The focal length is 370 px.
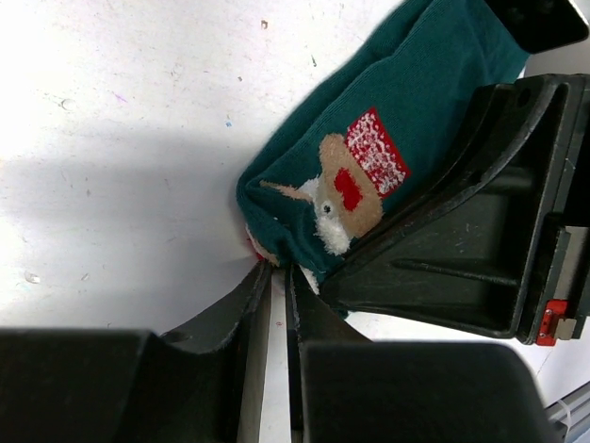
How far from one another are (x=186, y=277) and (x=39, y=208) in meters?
0.054

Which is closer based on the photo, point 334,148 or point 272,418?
point 334,148

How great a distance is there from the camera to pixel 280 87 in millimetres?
149

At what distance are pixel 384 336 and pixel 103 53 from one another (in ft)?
0.642

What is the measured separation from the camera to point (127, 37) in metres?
0.115

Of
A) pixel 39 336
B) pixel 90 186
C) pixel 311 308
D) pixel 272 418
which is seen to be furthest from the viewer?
pixel 272 418

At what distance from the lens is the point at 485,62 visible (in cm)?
20.7

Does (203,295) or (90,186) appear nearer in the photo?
(90,186)

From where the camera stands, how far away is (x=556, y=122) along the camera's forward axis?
0.131 meters

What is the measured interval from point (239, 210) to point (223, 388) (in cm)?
9.0

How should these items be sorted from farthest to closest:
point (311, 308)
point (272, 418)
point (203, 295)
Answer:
point (272, 418), point (203, 295), point (311, 308)

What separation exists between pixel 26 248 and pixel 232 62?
92mm

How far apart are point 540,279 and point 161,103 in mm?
153

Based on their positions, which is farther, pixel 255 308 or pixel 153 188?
pixel 153 188

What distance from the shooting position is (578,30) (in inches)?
5.89

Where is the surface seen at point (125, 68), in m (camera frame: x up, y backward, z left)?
(0.049, -0.117, 0.054)

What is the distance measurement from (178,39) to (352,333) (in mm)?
109

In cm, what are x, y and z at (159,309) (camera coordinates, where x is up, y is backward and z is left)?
(-3.3, -13.8, 5.1)

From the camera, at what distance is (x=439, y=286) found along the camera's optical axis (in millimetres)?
160

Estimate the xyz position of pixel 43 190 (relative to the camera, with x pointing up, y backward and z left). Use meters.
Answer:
(0.009, -0.111, 0.076)

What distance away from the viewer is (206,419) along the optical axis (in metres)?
0.061

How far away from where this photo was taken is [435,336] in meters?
0.252

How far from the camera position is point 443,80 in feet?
0.615
